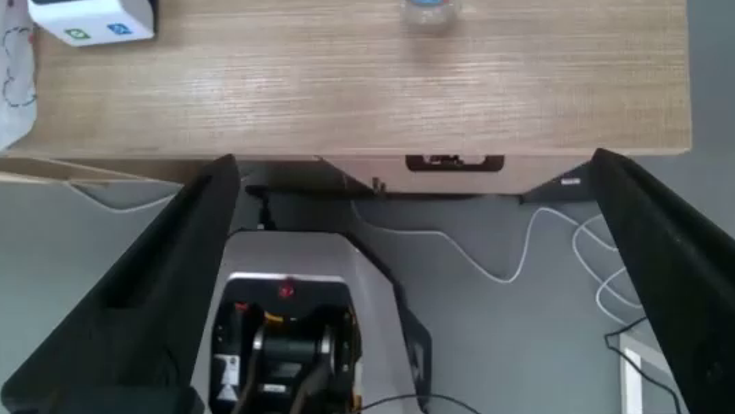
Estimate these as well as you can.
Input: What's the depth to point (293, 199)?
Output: 119.8 centimeters
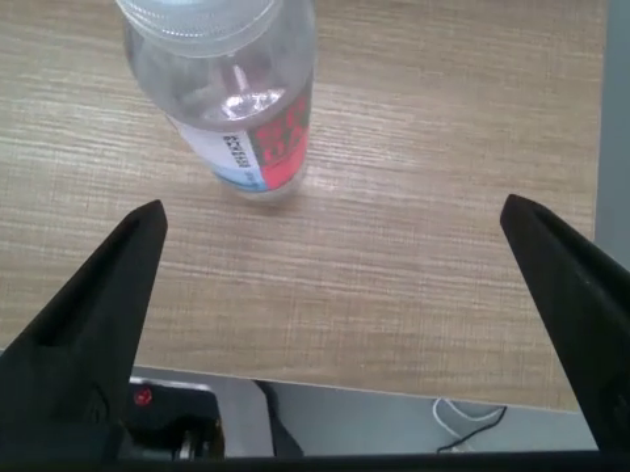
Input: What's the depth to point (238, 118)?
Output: 12.0 centimeters
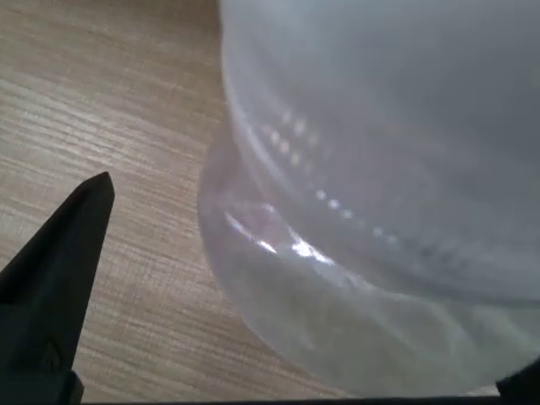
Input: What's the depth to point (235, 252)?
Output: 21.1 centimeters
